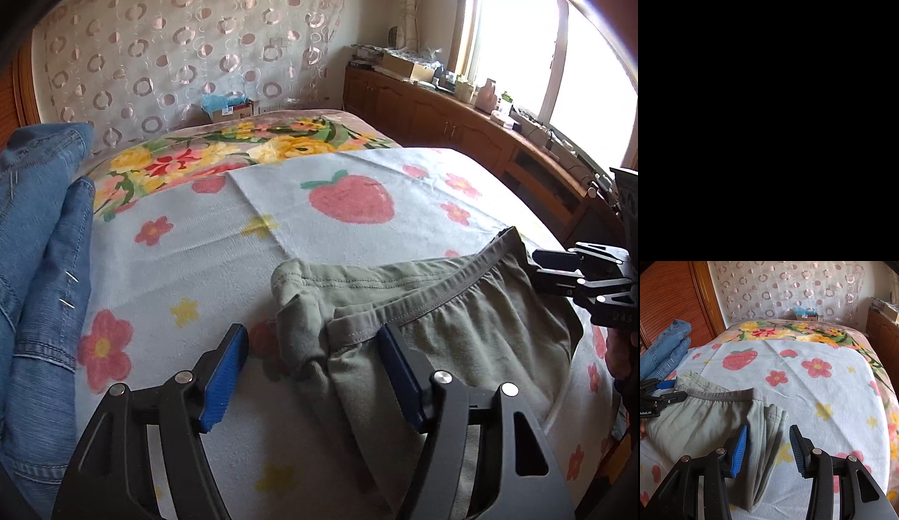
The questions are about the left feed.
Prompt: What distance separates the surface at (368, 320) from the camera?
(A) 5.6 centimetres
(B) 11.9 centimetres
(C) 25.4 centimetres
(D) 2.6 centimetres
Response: (B) 11.9 centimetres

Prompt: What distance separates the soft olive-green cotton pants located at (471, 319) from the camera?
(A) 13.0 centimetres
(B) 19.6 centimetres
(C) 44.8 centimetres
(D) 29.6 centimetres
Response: (A) 13.0 centimetres

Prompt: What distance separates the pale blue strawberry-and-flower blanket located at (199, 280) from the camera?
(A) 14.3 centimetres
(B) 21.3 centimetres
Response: (A) 14.3 centimetres

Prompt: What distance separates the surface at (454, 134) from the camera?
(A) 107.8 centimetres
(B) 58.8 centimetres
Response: (A) 107.8 centimetres

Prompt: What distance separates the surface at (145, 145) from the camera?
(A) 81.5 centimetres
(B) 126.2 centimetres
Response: (A) 81.5 centimetres

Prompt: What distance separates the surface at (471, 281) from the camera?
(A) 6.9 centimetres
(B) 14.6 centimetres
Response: (B) 14.6 centimetres

